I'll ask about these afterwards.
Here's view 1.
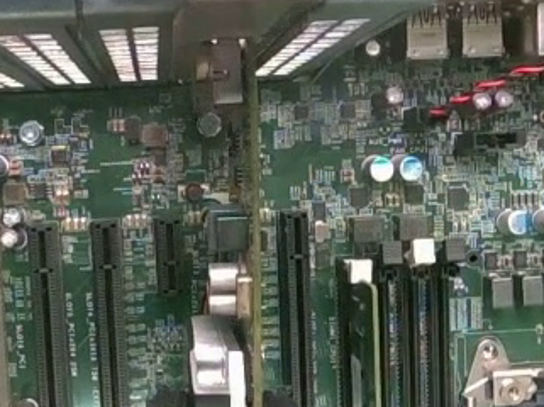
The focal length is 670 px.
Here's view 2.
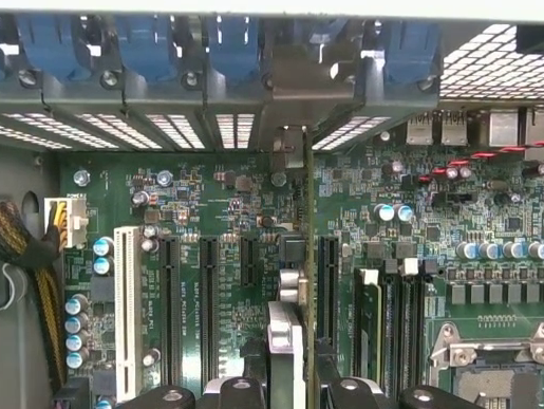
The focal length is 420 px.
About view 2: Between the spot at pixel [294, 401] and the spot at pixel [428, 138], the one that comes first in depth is the spot at pixel [294, 401].
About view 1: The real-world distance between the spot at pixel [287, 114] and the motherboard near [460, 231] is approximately 7.2 centimeters.
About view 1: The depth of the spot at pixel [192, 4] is 11.1 centimeters.
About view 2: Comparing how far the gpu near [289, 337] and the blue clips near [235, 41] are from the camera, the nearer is the blue clips.
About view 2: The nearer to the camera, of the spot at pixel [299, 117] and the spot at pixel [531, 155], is the spot at pixel [299, 117].
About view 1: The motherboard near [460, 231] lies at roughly 23.8 centimeters from the camera.
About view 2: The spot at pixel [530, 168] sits 22.4 centimeters from the camera.
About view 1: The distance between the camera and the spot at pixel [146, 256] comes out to 22.0 centimeters.
